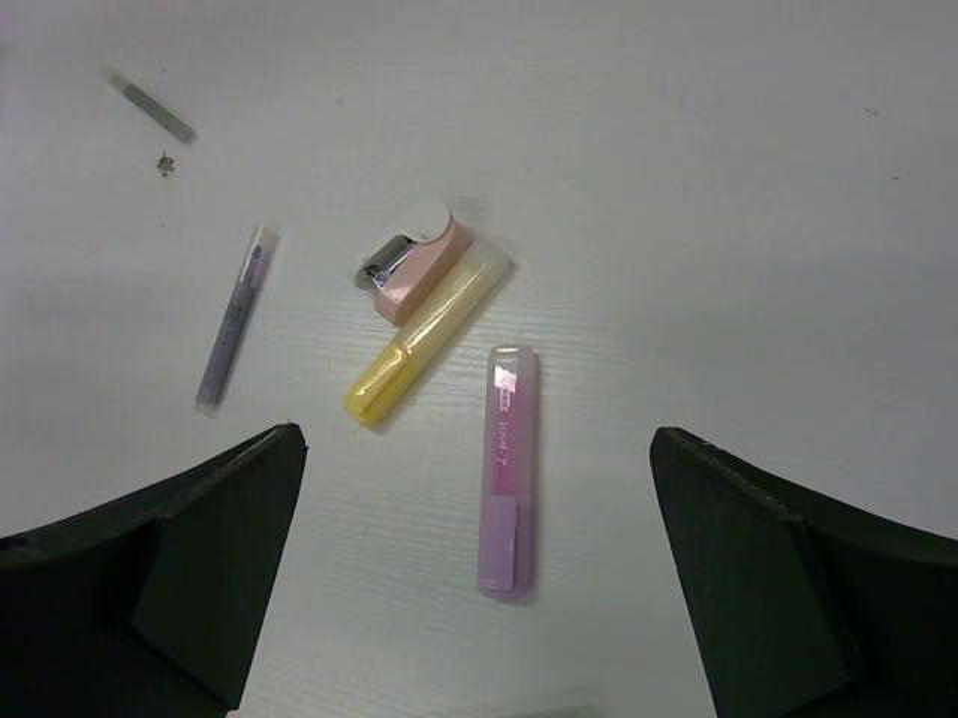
length estimate for the yellow highlighter at pixel (473, 275) (centimeters) ... 11.6
longest extent of the purple highlighter at pixel (511, 392) (centimeters) ... 11.7
width of the yellow highlighter at pixel (473, 275) in scene (centimeters) ... 2.2
the yellow highlighter at pixel (473, 275) to the purple highlighter at pixel (511, 392) straight line (centimeters) ... 6.6
